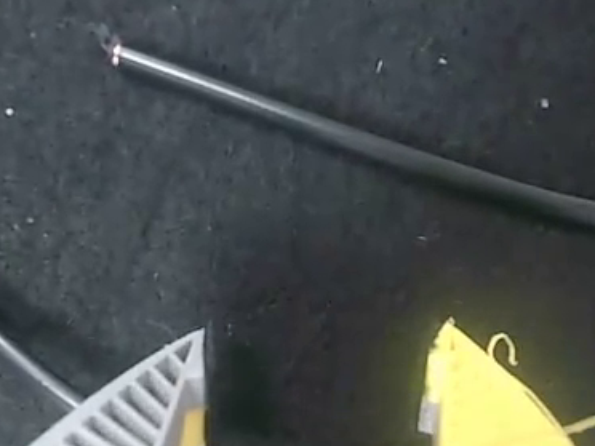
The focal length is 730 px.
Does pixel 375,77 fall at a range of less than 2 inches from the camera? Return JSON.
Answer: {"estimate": false}
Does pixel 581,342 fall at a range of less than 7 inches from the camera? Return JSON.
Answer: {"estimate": true}
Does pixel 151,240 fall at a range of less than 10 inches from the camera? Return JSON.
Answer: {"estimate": true}
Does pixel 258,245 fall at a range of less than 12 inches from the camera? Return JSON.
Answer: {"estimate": true}
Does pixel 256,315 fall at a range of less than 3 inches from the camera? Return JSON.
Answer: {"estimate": false}
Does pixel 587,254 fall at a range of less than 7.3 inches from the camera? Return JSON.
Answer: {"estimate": true}
